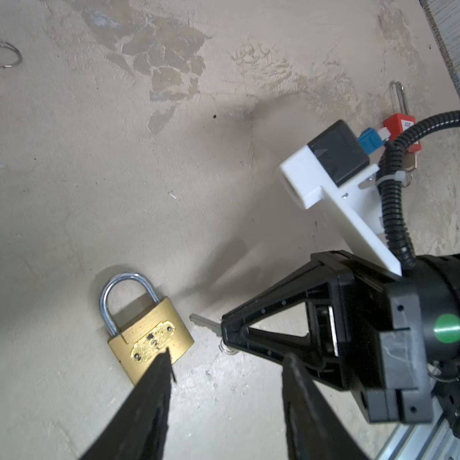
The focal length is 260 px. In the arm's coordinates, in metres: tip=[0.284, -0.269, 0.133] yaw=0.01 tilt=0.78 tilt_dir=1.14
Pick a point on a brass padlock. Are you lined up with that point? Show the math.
Brass padlock: pixel (153, 338)
Going straight down, the gripper lands at: (169, 329)
Error right in the picture ≈ -0.011 m
Error up in the picture ≈ -0.005 m
Picture right, in the arm's axes = (cos(yaw), sin(yaw)) = (cos(0.01), sin(0.01)) = (1.000, 0.010)
Picture up, in the arm's axes = (-sin(yaw), cos(yaw)) = (-0.010, 1.000)
Move = error right × picture right + error up × picture up = -0.011 × (1.000, 0.010) + (-0.005) × (-0.010, 1.000) = (-0.011, -0.005) m
Target = tip + move = (0.284, -0.269) + (-0.011, -0.005) = (0.273, -0.274) m
Distance to move = √((-0.011)² + (-0.005)²) = 0.012 m
Lined up (within 0.02 m)? 0.012 < 0.02, so yes
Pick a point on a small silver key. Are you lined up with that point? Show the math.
Small silver key: pixel (202, 320)
Going straight down, the gripper lands at: (169, 329)
Error right in the picture ≈ 0.027 m
Error up in the picture ≈ 0.004 m
Picture right, in the arm's axes = (cos(yaw), sin(yaw)) = (cos(0.01), sin(0.01)) = (1.000, 0.010)
Picture up, in the arm's axes = (-sin(yaw), cos(yaw)) = (-0.010, 1.000)
Move = error right × picture right + error up × picture up = 0.027 × (1.000, 0.010) + 0.004 × (-0.010, 1.000) = (0.027, 0.004) m
Target = tip + move = (0.284, -0.269) + (0.027, 0.004) = (0.311, -0.265) m
Distance to move = √(0.027² + 0.004²) = 0.027 m
Lined up (within 0.02 m)? 0.027 ≥ 0.02, so no
